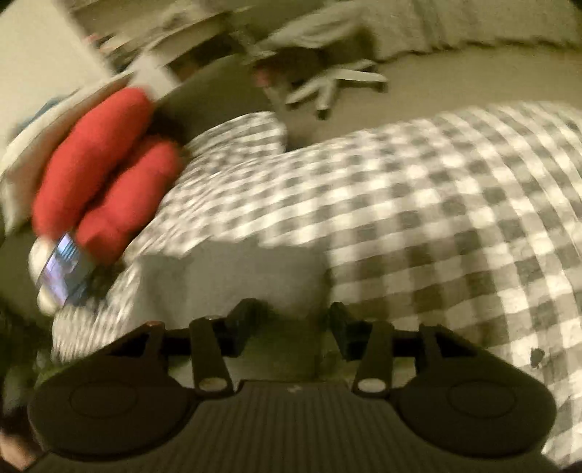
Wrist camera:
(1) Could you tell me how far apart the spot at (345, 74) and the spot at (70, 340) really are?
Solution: 149.9 centimeters
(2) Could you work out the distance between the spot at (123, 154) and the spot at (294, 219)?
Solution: 38.4 centimeters
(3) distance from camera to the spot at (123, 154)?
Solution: 41.2 centimeters
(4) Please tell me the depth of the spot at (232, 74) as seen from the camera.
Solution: 50.3 centimeters
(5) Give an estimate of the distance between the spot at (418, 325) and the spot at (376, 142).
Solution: 19.5 centimeters
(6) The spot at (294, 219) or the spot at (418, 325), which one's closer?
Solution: the spot at (418, 325)
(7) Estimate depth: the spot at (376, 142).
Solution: 26.0 centimeters
